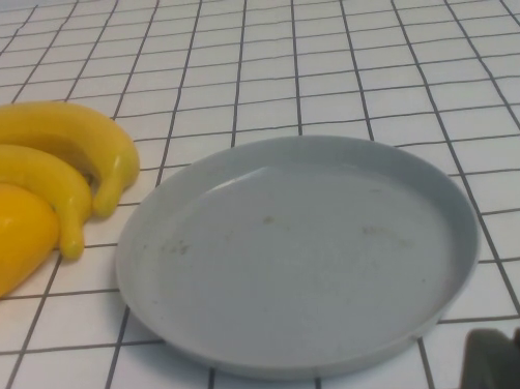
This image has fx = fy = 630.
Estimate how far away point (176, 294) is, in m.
0.34
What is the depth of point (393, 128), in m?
0.44
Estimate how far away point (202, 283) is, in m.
0.34
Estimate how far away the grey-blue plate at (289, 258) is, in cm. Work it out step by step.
True size ≈ 18.8 cm
Edges: (117, 257), (477, 257)
Apparent size = 477 − 117 = 360 px
Distance from the camera = focal length × true size ÷ apparent size = 630 × 18.8 ÷ 360 = 32.9 cm
